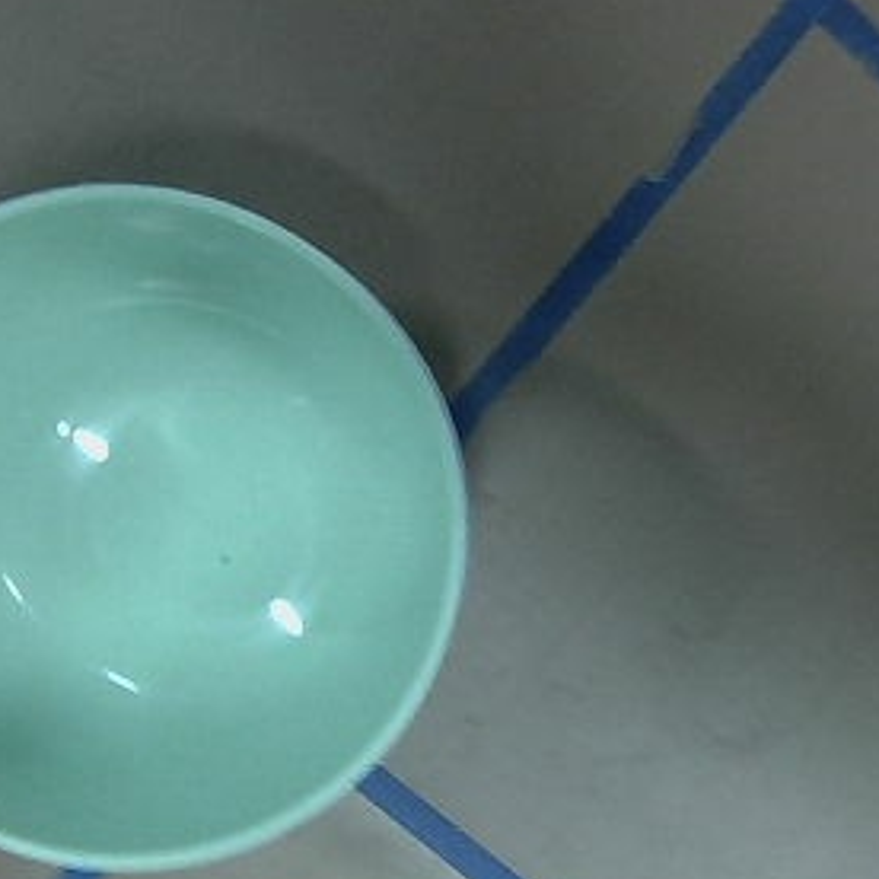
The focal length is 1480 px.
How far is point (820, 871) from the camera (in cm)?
43.3
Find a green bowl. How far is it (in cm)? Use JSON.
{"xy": [119, 488], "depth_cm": 39.4}
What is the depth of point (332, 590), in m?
0.396
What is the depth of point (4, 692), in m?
0.365
